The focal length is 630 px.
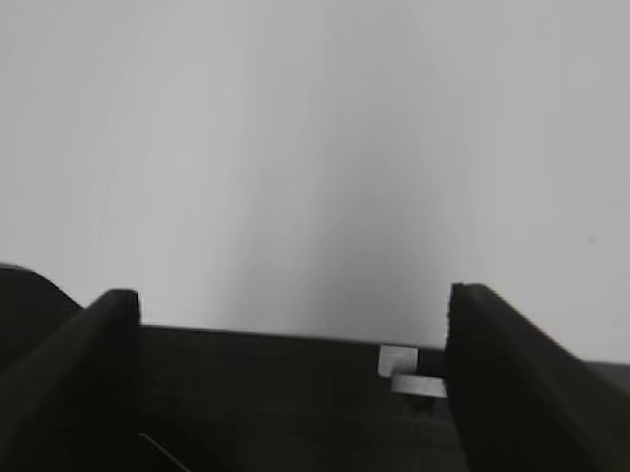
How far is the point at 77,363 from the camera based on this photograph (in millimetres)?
90

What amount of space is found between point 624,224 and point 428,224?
10.4cm

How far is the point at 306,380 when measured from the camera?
3.374 ft

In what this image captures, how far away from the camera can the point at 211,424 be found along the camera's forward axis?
1.008 meters

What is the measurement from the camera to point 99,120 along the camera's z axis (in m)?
0.333

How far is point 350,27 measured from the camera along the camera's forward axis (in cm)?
35.2

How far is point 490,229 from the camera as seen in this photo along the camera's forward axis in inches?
13.07

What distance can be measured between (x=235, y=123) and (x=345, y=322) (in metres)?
0.121

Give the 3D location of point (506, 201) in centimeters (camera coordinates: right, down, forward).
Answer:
(10.2, -1.9, 33.6)

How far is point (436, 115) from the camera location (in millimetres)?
344

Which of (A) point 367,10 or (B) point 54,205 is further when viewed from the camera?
(A) point 367,10

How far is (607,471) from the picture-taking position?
0.067 m

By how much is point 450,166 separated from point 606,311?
0.107 meters

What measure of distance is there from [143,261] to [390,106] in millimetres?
156

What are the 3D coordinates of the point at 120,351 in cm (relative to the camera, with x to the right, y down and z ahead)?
(-3.3, 1.9, 10.7)

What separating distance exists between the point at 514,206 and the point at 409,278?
0.069 metres

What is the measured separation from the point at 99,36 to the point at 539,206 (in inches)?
10.14

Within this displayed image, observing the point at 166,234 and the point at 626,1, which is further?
the point at 626,1

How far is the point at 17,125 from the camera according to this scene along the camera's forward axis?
32.9 cm

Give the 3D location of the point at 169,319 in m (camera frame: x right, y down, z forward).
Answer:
(-0.072, 0.041, 0.313)
